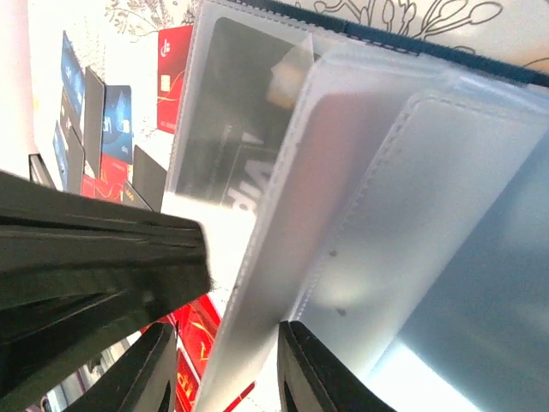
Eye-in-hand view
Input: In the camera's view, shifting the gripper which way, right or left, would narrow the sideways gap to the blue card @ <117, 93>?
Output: left
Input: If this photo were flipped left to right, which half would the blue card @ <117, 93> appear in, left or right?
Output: right
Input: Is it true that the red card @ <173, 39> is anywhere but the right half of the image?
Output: yes
